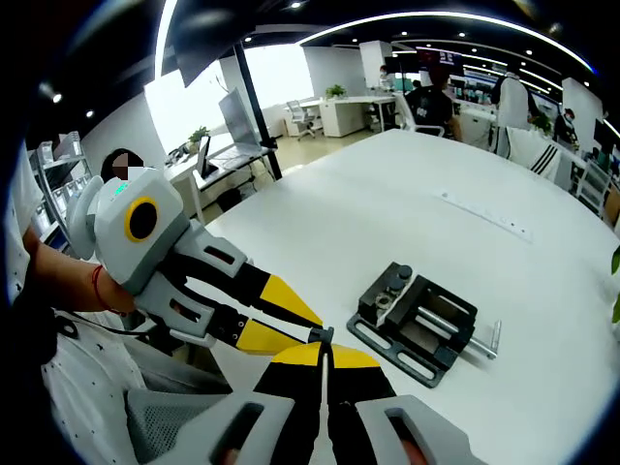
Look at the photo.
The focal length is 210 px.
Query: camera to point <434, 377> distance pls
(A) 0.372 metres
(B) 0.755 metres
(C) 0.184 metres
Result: (C)
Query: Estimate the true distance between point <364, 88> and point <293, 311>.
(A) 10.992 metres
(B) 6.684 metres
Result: (B)
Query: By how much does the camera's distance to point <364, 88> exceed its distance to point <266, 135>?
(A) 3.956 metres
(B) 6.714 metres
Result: (A)
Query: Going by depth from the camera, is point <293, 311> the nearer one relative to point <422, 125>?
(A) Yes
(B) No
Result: (A)
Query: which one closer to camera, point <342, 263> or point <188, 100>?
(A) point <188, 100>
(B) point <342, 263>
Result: (B)
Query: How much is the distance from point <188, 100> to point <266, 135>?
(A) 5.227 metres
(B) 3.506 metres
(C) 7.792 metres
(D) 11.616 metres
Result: (B)
